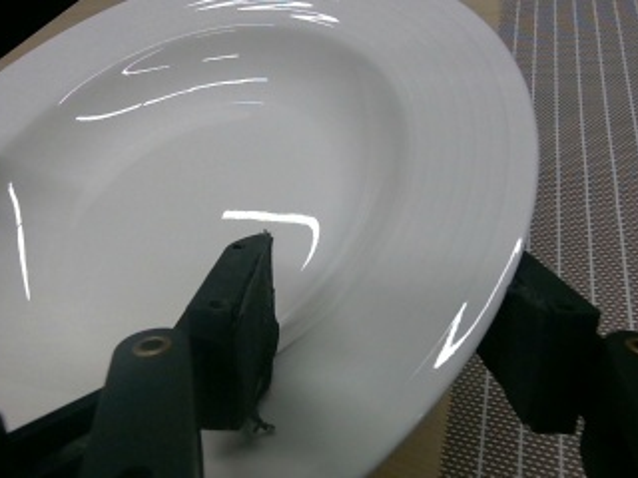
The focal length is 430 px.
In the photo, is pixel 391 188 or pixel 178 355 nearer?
pixel 178 355

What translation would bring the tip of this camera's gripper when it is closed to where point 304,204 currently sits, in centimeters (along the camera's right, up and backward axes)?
(-1.7, 1.7, -2.4)

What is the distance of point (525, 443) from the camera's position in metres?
0.146

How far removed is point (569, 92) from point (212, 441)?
27.2 centimetres

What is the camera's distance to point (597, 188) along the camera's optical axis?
0.205 metres

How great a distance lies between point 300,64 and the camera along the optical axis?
0.525 feet

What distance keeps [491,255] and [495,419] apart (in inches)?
4.06

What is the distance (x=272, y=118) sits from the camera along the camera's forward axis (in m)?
0.165

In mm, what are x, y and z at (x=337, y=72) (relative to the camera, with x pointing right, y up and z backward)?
(6, 55, -144)

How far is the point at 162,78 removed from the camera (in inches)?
7.05

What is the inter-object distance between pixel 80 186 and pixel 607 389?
180 millimetres

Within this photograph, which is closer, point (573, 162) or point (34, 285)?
point (34, 285)

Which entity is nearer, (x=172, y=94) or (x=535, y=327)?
(x=535, y=327)

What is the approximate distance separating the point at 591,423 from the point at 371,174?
0.246 feet

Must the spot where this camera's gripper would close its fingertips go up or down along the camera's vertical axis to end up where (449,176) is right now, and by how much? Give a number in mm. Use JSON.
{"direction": "up", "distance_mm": 19}

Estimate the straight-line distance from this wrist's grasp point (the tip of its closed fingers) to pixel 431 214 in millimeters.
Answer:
30

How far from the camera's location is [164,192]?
0.165 m

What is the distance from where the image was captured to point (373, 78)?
4.89 inches

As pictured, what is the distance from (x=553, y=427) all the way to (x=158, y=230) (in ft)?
0.431

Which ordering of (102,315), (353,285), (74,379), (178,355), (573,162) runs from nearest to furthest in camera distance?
(178,355), (353,285), (74,379), (102,315), (573,162)

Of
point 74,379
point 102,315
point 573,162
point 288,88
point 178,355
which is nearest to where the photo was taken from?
point 178,355

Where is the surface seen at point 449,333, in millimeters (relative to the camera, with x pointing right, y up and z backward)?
(22, -16, -72)

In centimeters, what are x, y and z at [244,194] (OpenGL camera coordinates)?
(-2.6, 1.6, -15.1)

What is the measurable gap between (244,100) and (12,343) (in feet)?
0.371

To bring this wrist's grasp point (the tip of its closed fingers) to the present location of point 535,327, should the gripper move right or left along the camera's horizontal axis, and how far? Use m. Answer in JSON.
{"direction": "right", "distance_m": 0.022}

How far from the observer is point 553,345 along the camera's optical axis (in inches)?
2.62

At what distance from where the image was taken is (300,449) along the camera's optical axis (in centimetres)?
6.9
